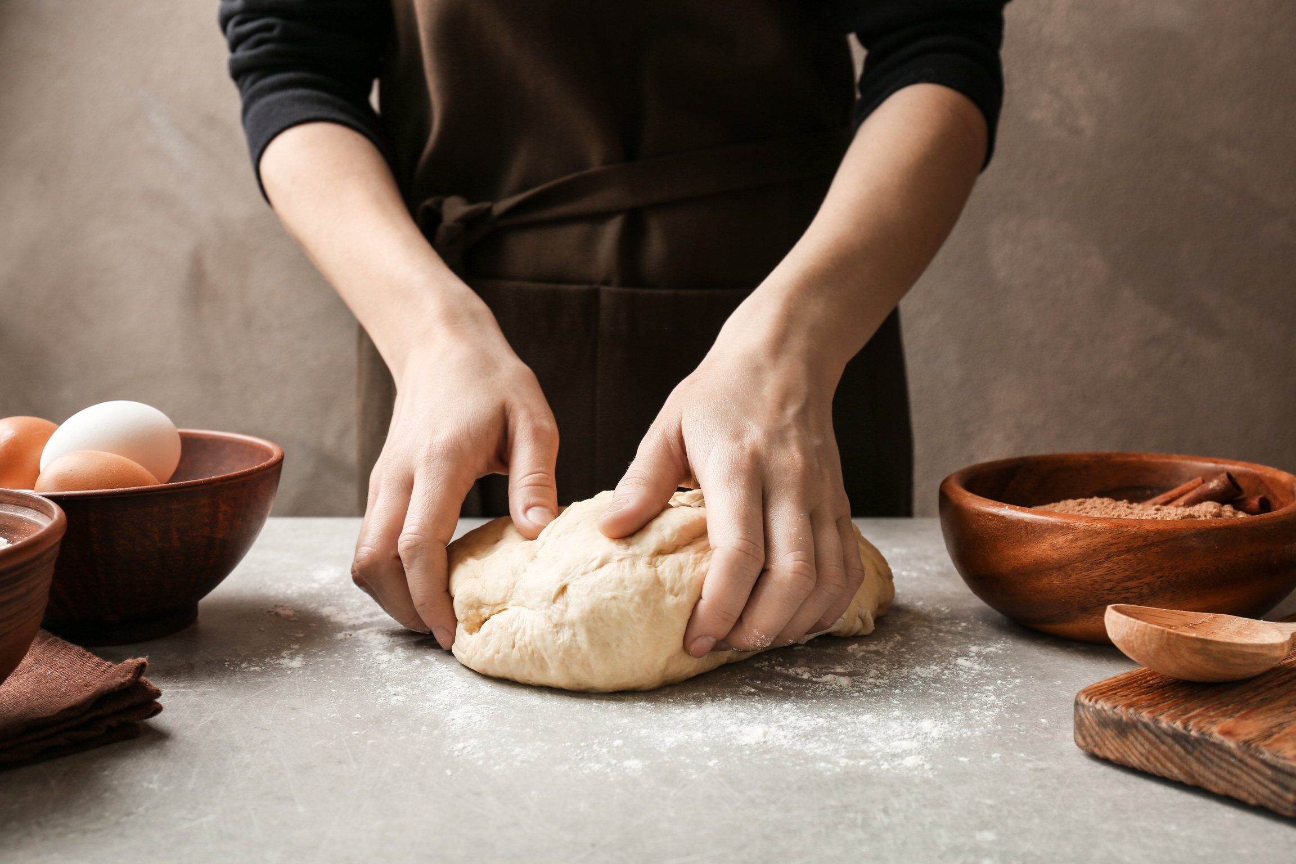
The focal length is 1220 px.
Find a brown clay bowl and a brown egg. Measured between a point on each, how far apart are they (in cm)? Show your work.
Brown clay bowl: at (161, 540), depth ≈ 49.7 cm
Brown egg: at (92, 473), depth ≈ 49.8 cm
Difference in the image plane ≈ 3.9 cm
Depth difference = 49.8 - 49.7 = 0.1 cm
Straight-line distance = sqrt(difference in the image plane^2 + depth difference^2) = sqrt(3.9^2 + 0.1^2) = 3.9 cm
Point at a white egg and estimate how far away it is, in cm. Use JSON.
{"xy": [120, 435], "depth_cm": 54.9}
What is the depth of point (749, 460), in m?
0.486
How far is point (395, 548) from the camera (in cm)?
51.6
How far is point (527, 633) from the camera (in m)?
0.489
